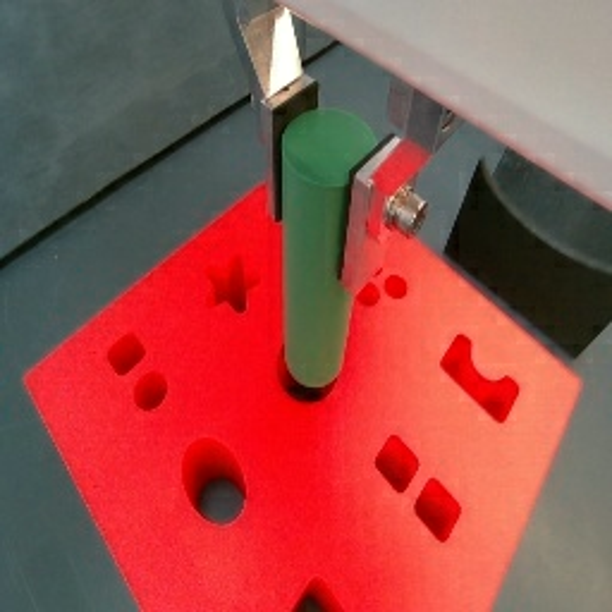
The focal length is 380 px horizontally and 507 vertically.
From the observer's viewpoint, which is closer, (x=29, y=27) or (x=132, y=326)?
(x=132, y=326)

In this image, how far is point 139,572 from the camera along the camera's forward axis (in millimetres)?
164

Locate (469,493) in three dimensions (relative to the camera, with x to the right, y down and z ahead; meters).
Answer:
(0.086, 0.070, 0.186)

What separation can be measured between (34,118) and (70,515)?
0.24m

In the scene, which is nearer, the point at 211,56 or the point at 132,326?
the point at 132,326

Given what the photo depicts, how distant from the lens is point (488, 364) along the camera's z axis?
22.1 centimetres

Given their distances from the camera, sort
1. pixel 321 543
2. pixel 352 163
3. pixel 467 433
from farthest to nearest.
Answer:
pixel 467 433 → pixel 321 543 → pixel 352 163

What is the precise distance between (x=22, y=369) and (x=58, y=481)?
0.242 feet

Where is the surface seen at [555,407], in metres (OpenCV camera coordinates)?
(0.146, 0.042, 0.210)

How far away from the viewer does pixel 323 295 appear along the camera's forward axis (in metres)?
0.15

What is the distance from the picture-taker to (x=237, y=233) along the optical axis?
0.26 metres

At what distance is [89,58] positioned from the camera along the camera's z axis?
0.33m

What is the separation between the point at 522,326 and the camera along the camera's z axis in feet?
0.98

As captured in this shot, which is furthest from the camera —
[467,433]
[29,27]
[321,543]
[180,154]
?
[180,154]

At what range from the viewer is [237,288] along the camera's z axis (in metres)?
0.26

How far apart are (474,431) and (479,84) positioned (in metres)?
0.17

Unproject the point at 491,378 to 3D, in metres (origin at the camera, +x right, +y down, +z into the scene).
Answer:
(0.112, 0.031, 0.216)

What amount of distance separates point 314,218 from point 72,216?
292mm

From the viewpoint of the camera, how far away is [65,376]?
0.670 ft

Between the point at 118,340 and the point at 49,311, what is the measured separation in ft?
0.35

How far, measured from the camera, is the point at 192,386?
206 millimetres

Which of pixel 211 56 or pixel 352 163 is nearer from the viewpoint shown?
pixel 352 163

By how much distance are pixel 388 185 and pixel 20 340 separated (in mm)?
283
